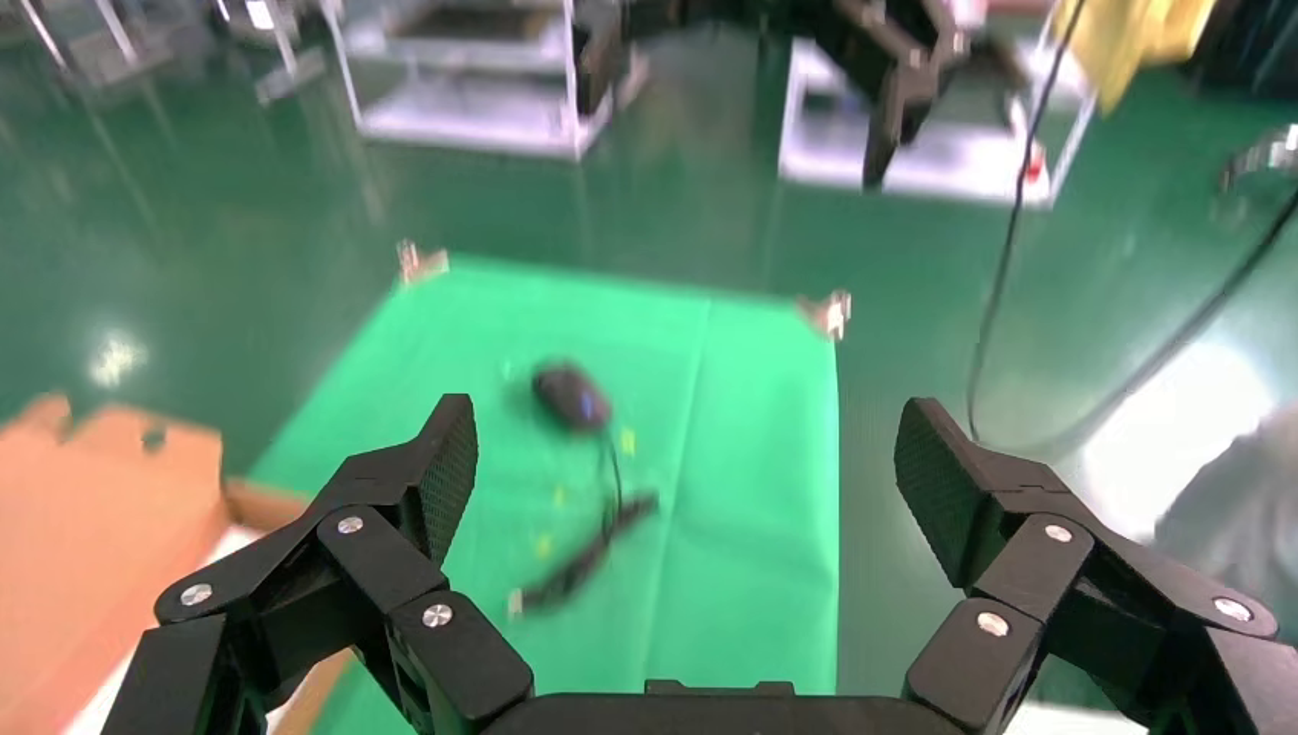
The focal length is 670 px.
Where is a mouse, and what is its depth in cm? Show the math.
Position in the image: (565, 389)
Edge pixels: (553, 416), (591, 378)
Span in the image = √((591 − 553)² + (416 − 378)²) = 54 px
Physical span ≈ 5.5 cm
Depth = focal length × physical span ÷ span in the image = 670 × 5.5 ÷ 54 = 68.2 cm
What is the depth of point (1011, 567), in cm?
9.5
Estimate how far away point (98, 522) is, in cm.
54.4
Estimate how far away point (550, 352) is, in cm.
73.5
